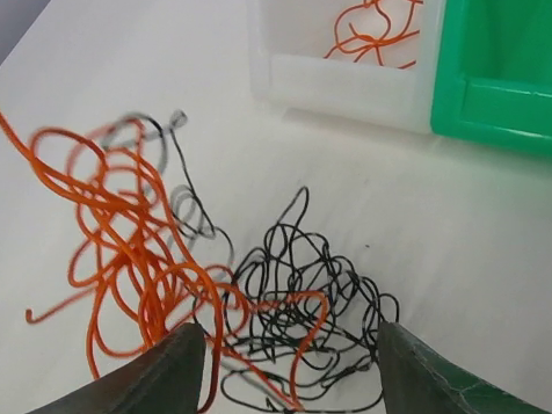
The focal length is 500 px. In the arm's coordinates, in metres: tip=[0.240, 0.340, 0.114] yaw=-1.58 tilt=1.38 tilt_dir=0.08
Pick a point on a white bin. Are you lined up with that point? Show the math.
White bin: pixel (362, 92)
Going straight down, the gripper lands at: (380, 403)
Gap right in the picture ~ 0.014 m (as if seen from straight overhead; perspective puts the point's pixel left of the landing spot)
Gap up in the picture ~ 0.155 m
Picture right, in the arm's axes = (cos(yaw), sin(yaw)) = (cos(-1.58), sin(-1.58)) = (-0.009, -1.000)
Picture up, in the arm's axes = (-sin(yaw), cos(yaw)) = (1.000, -0.009)
Move = gap right * picture right + gap up * picture up = 0.014 * (-0.009, -1.000) + 0.155 * (1.000, -0.009) = (0.155, -0.015) m
Goal = tip + move = (0.240, 0.340) + (0.155, -0.015) = (0.395, 0.325) m
Distance to move = sqrt(0.155**2 + (-0.015)**2) = 0.156 m
Lined up (within 0.02 m)? 0.156 >= 0.02, so no
